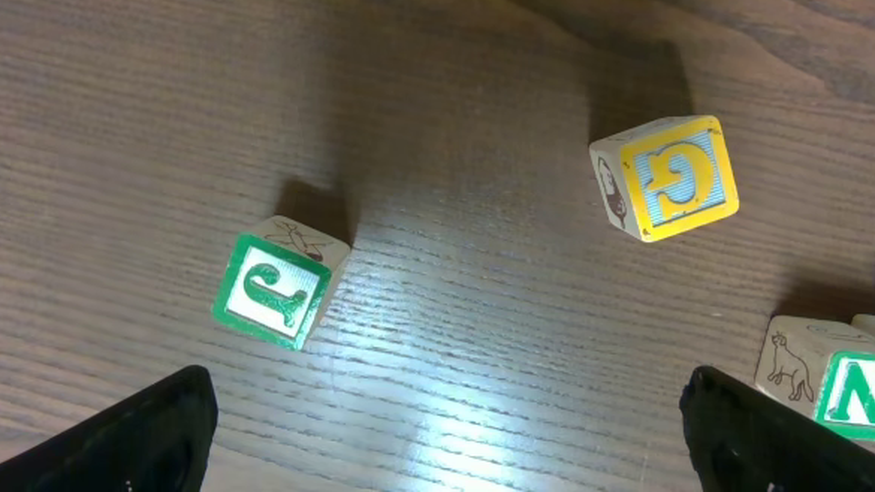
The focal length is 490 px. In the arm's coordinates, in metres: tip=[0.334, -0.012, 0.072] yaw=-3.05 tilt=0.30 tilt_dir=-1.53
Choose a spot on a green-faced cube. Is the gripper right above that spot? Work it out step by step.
Green-faced cube: pixel (286, 262)
Where the gripper would land: (439, 282)
Gap right in the picture ≈ -0.045 m
Gap up in the picture ≈ 0.014 m
Picture right, in the arm's axes = (cos(yaw), sin(yaw)) = (cos(-3.05), sin(-3.05)) = (-0.996, -0.091)
Picture up, in the arm's axes = (-sin(yaw), cos(yaw)) = (0.091, -0.996)
Move = gap right × picture right + gap up × picture up = -0.045 × (-0.996, -0.091) + 0.014 × (0.091, -0.996) = (0.046, -0.010) m
Target = tip + move = (0.334, -0.012) + (0.046, -0.010) = (0.380, -0.022) m
Distance to move = √(0.046² + (-0.010)²) = 0.047 m
Lined up (within 0.02 m)? 0.047 ≥ 0.02, so no
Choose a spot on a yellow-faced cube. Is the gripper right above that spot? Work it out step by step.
Yellow-faced cube: pixel (661, 162)
Where the gripper would land: (439, 282)
Gap right in the picture ≈ 0.063 m
Gap up in the picture ≈ 0.045 m
Picture right, in the arm's axes = (cos(yaw), sin(yaw)) = (cos(-3.05), sin(-3.05)) = (-0.996, -0.091)
Picture up, in the arm's axes = (-sin(yaw), cos(yaw)) = (0.091, -0.996)
Move = gap right × picture right + gap up × picture up = 0.063 × (-0.996, -0.091) + 0.045 × (0.091, -0.996) = (-0.059, -0.051) m
Target = tip + move = (0.334, -0.012) + (-0.059, -0.051) = (0.275, -0.063) m
Distance to move = √((-0.059)² + (-0.051)²) = 0.078 m
Lined up (within 0.02 m)? 0.078 ≥ 0.02, so no
